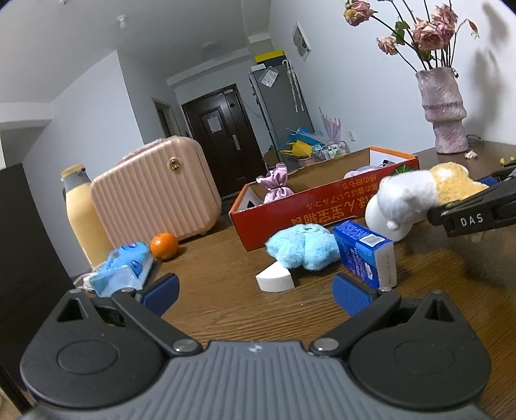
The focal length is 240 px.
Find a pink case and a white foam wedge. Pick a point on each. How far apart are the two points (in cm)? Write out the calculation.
Pink case: pixel (155, 190), depth ≈ 51.2 cm
White foam wedge: pixel (275, 279), depth ≈ 26.4 cm
Offset in the image plane ≈ 28.2 cm
Depth offset = 51.2 − 26.4 = 24.8 cm
Total distance = √(offset in the image plane² + depth offset²) = √(28.2² + 24.8²) = 37.6 cm
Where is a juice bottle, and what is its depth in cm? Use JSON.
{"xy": [84, 220], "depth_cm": 53.7}
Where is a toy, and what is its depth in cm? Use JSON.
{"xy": [416, 196], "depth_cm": 19.1}
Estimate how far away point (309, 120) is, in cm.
290.1
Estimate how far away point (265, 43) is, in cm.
307.5
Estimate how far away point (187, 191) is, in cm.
51.6
